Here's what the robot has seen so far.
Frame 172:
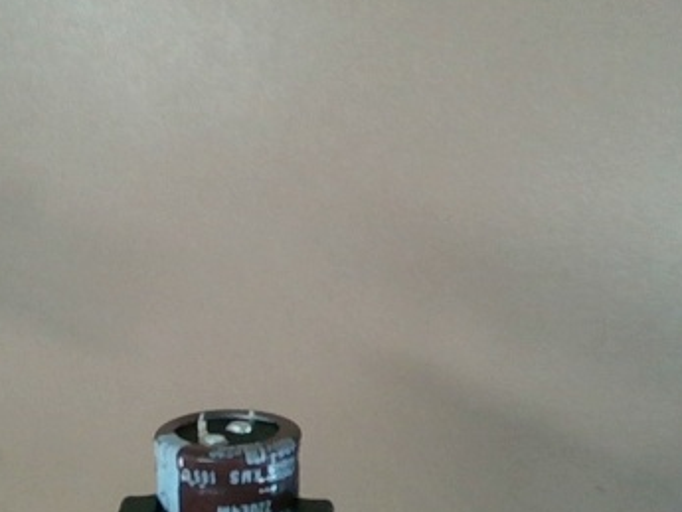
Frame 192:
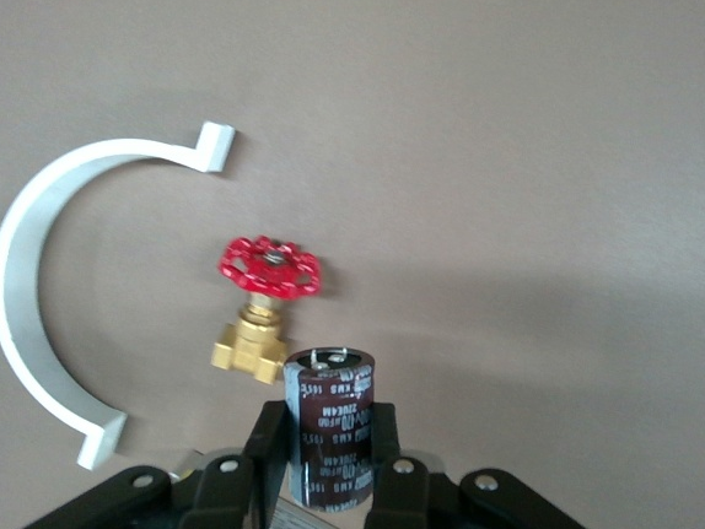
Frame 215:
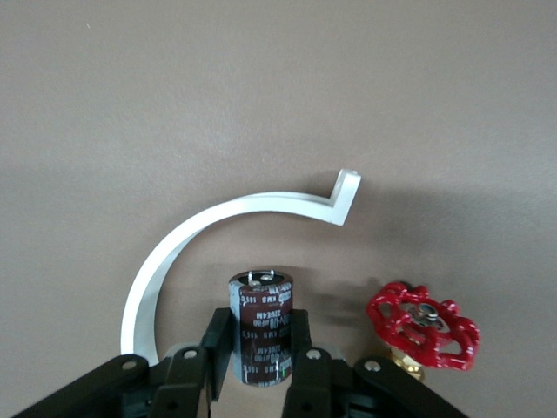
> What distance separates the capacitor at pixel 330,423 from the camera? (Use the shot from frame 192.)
0.145 m.
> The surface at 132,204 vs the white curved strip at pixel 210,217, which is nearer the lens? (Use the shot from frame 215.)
The white curved strip at pixel 210,217.
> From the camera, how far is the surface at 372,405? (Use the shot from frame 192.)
0.156 m.
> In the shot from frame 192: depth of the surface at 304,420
0.147 m.
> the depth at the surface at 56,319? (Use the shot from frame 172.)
0.325 m.
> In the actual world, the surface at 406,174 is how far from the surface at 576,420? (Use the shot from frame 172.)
0.124 m.
